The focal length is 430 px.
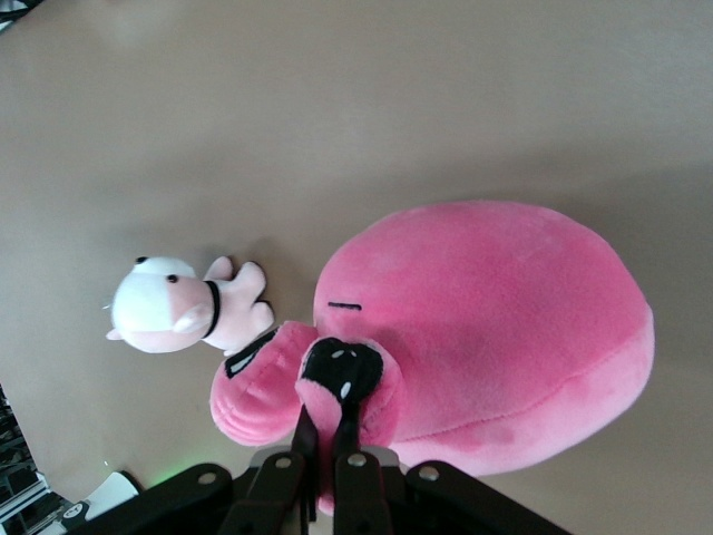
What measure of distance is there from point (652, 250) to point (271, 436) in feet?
1.07

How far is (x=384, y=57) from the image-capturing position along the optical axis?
40.1cm

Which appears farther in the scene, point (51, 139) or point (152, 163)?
point (51, 139)

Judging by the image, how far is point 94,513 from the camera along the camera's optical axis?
947 millimetres

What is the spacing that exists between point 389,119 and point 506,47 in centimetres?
12.0

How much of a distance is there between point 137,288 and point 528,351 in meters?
0.42

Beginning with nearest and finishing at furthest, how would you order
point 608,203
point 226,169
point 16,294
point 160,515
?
1. point 160,515
2. point 608,203
3. point 226,169
4. point 16,294

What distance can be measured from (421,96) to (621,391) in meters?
0.30

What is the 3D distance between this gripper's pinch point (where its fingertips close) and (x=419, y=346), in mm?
46

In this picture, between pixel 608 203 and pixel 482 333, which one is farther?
pixel 608 203

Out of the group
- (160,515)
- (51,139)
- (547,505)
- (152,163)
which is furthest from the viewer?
(51,139)

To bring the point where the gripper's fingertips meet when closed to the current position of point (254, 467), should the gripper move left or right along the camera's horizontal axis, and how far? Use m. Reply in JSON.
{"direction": "left", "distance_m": 0.019}

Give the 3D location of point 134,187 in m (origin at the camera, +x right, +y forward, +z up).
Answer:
(-0.352, 0.671, 0.128)

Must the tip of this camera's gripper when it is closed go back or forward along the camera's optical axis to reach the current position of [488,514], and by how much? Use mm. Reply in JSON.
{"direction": "back", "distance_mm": 71}

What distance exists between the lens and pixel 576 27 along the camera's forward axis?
0.32 m

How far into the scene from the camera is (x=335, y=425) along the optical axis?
138 millimetres

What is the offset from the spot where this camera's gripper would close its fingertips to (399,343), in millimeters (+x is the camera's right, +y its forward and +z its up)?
(27, 9, 30)

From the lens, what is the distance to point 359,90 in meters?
0.42

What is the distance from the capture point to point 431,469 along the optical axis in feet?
0.36

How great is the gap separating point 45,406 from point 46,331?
1.084 feet

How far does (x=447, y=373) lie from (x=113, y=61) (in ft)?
2.21

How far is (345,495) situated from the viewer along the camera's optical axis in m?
0.10

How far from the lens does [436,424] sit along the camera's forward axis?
0.16 meters

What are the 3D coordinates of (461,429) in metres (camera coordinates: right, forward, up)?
(0.039, 0.163, -0.061)

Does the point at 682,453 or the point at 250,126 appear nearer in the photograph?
the point at 682,453

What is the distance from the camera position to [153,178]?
0.64 m

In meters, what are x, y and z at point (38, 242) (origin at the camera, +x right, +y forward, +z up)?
(-0.690, 0.919, 0.058)
